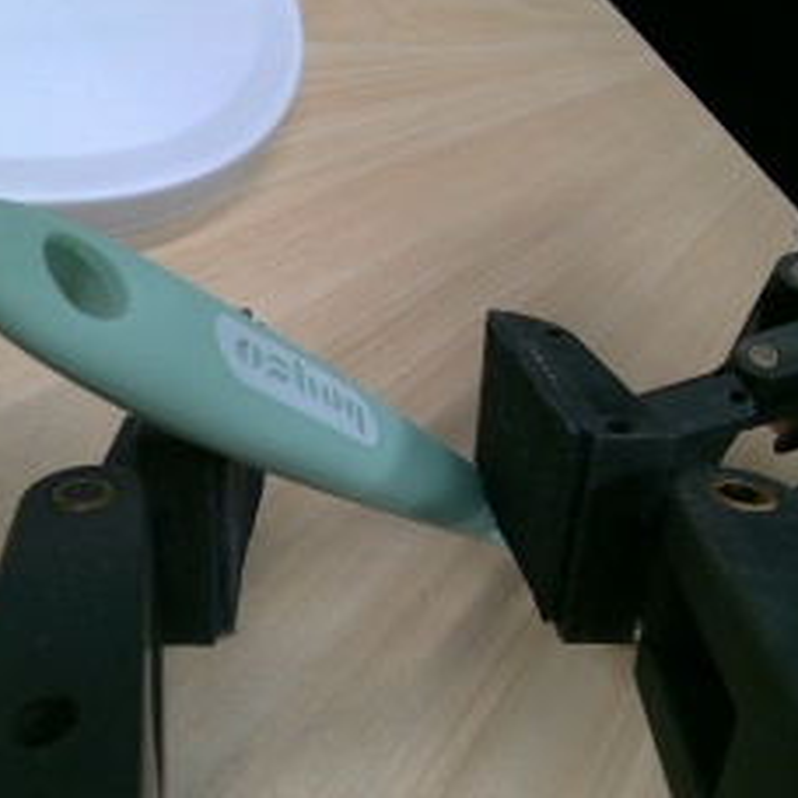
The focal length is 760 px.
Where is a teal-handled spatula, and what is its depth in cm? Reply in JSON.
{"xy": [89, 306], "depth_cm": 6.9}
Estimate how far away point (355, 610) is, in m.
0.139
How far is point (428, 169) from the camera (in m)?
0.235
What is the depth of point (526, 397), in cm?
9.0
